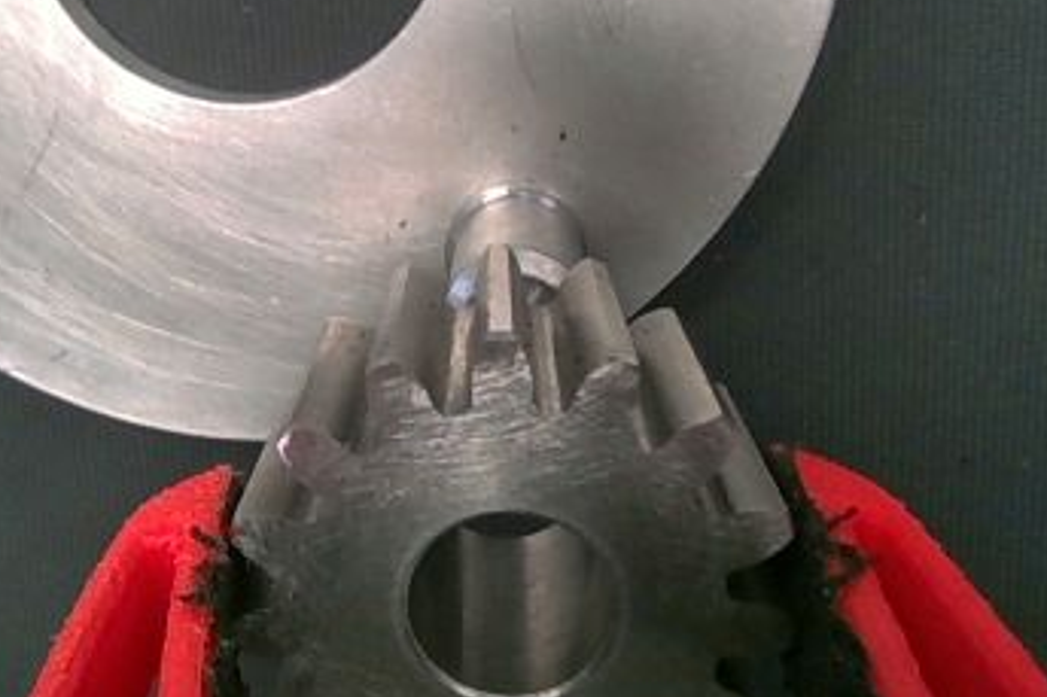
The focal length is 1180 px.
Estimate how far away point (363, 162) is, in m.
0.14
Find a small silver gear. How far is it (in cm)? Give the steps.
Pixel: (506, 500)
Edges: (253, 629), (769, 474)
Apparent size = sqrt((769 - 253)^2 + (629 - 474)^2) = 539 px
Real size ≈ 3.9 cm
Depth = focal length * real size / apparent size = 1180 * 3.9 / 539 = 8.5 cm
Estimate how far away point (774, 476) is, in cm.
8.7
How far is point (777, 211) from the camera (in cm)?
14.0
